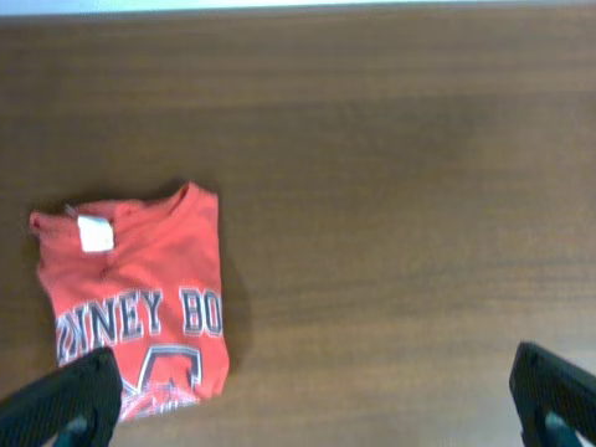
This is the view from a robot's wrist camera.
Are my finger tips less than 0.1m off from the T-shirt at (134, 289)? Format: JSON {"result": false}
